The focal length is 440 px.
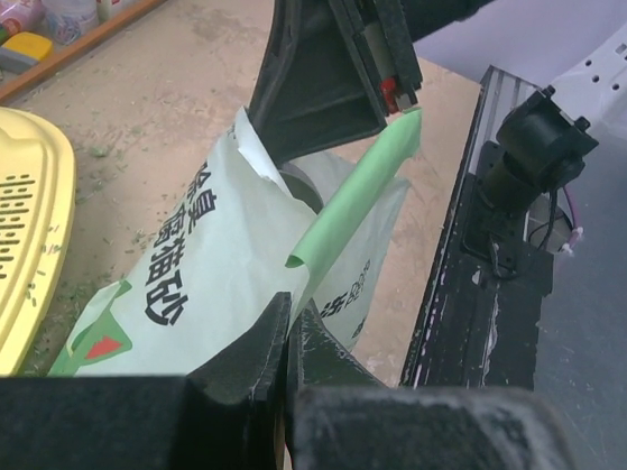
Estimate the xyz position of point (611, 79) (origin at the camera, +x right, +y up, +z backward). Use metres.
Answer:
(0.271, 0.141, -0.387)

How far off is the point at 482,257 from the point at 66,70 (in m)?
0.54

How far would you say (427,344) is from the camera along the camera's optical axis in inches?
16.64

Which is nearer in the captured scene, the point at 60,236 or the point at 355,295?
the point at 355,295

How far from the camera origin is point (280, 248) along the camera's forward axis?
7.27 inches

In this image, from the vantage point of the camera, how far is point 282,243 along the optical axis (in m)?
0.18

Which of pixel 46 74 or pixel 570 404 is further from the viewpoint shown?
pixel 46 74

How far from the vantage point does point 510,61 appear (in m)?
0.70

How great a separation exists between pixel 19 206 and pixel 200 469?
34.1 cm

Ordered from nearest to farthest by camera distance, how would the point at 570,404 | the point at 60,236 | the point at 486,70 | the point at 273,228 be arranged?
the point at 273,228
the point at 60,236
the point at 570,404
the point at 486,70

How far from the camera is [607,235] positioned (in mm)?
552

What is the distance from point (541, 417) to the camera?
32mm

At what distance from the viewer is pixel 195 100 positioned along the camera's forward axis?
1.777ft

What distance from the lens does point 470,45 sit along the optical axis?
0.70 meters

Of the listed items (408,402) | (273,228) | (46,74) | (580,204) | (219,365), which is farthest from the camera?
(580,204)

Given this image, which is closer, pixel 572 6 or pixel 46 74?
pixel 46 74

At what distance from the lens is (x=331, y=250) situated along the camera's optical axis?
0.14 meters

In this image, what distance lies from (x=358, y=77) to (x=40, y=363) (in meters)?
0.33

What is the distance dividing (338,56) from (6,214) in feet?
0.86

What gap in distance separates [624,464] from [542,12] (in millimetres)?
591

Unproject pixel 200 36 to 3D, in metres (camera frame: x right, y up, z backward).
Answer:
(-0.161, 0.282, -0.613)

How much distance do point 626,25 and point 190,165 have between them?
443mm

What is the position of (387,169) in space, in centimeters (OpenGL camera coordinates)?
(2.6, 2.2, -15.0)
